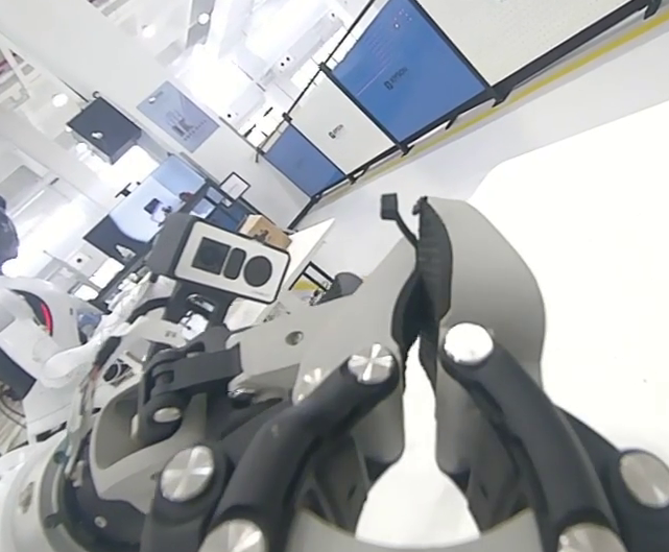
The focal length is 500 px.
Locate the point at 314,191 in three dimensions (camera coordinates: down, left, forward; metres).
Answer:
(-1.002, 0.118, 5.452)

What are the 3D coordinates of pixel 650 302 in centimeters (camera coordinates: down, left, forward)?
(1.7, -21.8, 28.6)

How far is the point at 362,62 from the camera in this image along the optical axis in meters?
3.48

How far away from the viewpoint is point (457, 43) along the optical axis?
2839mm

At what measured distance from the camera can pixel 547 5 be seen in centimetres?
228.4

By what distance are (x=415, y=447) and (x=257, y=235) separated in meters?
1.45

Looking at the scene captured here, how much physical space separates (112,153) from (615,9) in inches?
194.34

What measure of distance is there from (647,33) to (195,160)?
4425 millimetres

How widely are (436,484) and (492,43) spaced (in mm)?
2966

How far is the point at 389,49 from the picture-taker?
3.22 m

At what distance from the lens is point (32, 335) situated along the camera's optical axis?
143.5 centimetres

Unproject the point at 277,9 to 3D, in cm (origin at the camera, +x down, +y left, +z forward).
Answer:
(-321.1, 59.7, 560.2)

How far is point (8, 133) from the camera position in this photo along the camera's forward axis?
5.99m

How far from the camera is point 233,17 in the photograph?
5.77 m

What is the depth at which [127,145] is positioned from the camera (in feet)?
17.56

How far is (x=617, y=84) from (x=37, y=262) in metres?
5.98

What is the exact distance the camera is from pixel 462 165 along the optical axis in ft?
8.62

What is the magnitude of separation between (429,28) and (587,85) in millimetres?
1269
